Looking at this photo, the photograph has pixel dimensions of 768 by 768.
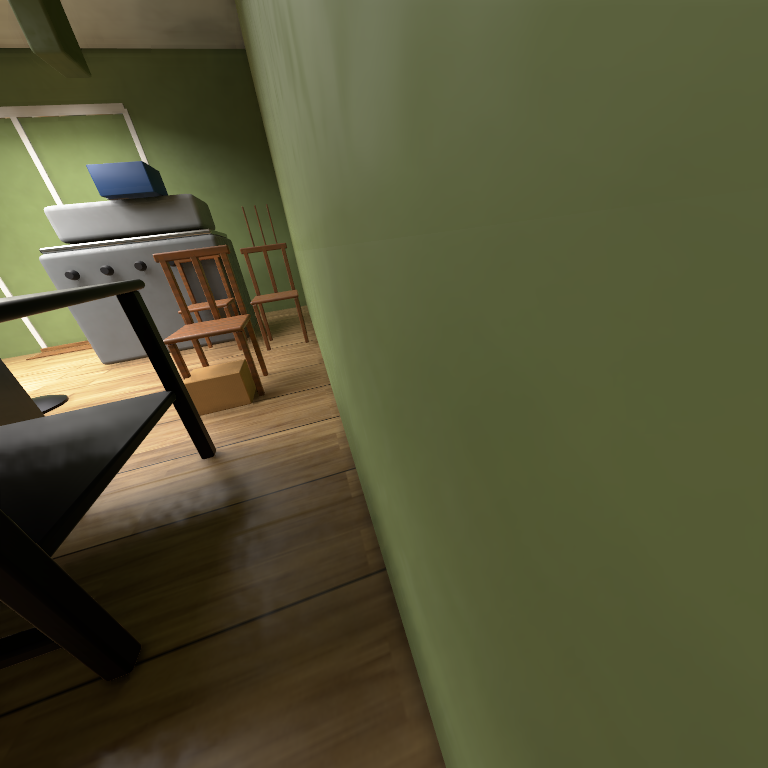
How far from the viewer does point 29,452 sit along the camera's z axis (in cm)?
85.9

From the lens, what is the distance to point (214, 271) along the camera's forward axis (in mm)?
2856

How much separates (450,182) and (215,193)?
16.528ft

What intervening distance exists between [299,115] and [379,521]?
0.676 metres

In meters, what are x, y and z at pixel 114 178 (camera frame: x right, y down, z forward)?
(-2.272, -1.732, 2.413)

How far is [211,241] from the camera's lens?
2.753m

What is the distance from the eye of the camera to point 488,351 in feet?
0.264

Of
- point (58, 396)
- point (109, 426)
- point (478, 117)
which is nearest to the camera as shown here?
point (478, 117)

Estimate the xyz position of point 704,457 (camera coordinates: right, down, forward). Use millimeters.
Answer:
(43, 10, 38)

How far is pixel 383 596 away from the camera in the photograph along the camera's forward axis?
0.720 meters

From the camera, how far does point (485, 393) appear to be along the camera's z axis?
0.087 m

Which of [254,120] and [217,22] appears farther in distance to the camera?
[254,120]

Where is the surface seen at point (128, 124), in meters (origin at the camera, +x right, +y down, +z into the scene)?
(-2.984, -3.030, 3.342)

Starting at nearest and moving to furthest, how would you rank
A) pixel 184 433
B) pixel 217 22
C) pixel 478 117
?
pixel 478 117
pixel 184 433
pixel 217 22

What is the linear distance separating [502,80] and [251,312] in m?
4.043

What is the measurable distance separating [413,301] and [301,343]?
2.814m

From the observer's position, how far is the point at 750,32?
2.7cm

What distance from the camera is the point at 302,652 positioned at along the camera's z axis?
640 mm

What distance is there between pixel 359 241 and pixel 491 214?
0.486 feet

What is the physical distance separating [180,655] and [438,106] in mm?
1036

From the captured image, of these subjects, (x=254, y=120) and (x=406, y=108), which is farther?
(x=254, y=120)

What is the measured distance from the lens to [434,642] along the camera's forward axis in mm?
290

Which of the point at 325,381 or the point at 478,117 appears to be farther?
the point at 325,381
